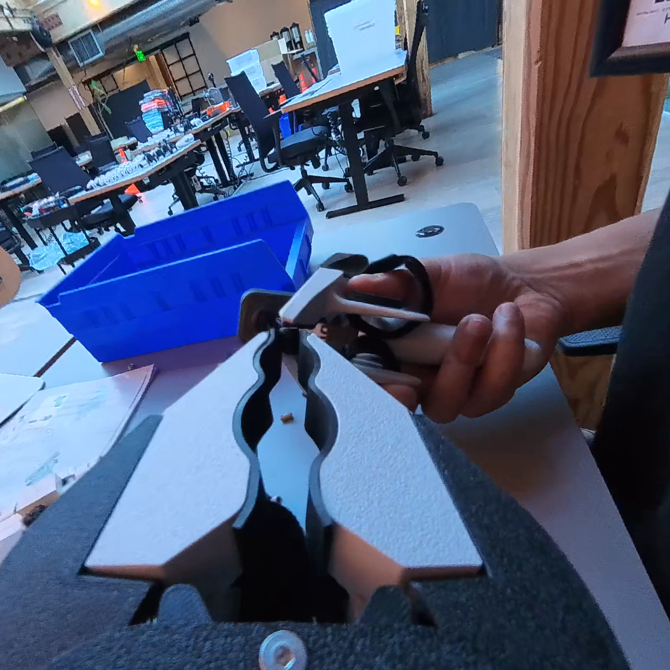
The grey tabletop at pixel [535, 471] is how far from the camera, in centimetres?
Answer: 23.8
Which is closer to where the photo was taken from, the spot at [307, 457] or the blue bin at pixel [175, 280]?
Answer: spot at [307, 457]
how far apart the blue bin at pixel [175, 280] and the spot at [385, 348]
I need it in centimetres.
Answer: 27.3
